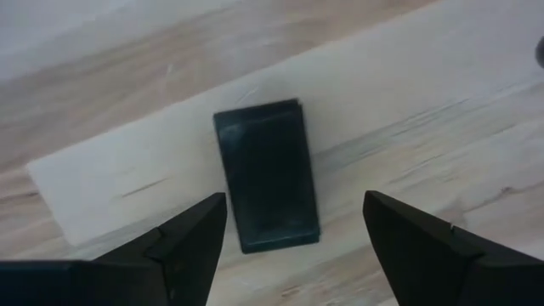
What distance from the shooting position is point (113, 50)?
118mm

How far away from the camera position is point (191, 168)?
129 millimetres

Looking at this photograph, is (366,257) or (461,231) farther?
(366,257)

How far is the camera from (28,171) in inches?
4.98

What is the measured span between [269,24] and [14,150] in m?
0.129

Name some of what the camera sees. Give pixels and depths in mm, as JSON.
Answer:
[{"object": "flat black rectangle", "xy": [268, 187], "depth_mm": 114}]

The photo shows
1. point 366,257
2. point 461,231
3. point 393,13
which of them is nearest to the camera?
point 461,231

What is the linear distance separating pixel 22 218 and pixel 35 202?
0.42 inches

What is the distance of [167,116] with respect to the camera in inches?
4.89

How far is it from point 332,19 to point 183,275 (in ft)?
0.372

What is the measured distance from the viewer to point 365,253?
0.140 metres

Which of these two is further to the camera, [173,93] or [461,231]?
[173,93]

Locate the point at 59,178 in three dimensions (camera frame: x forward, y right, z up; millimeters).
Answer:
(127, -100, -10)

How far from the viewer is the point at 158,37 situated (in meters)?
0.118

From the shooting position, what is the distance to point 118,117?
0.123 meters

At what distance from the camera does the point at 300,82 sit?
12.4cm

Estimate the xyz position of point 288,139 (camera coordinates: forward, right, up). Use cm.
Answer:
(11.1, 0.6, 0.7)

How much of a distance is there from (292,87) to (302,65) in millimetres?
11
